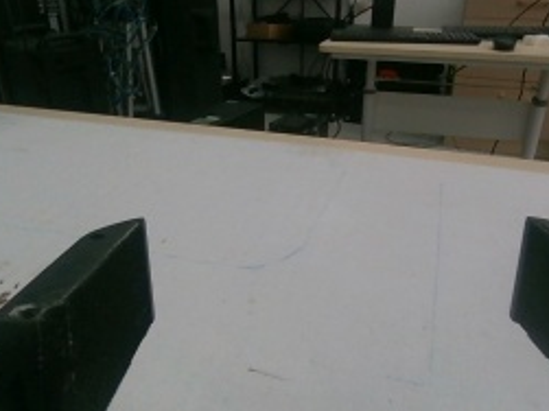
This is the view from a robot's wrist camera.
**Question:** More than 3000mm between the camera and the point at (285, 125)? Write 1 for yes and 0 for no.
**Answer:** 0

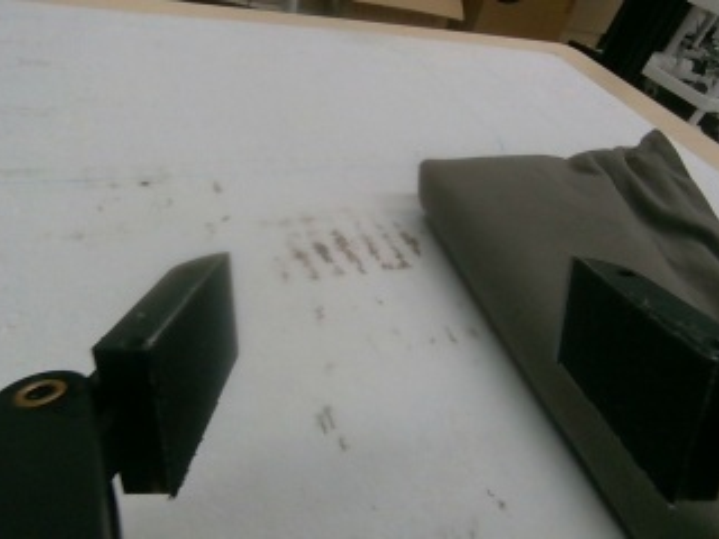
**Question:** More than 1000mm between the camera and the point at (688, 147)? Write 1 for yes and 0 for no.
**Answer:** 0

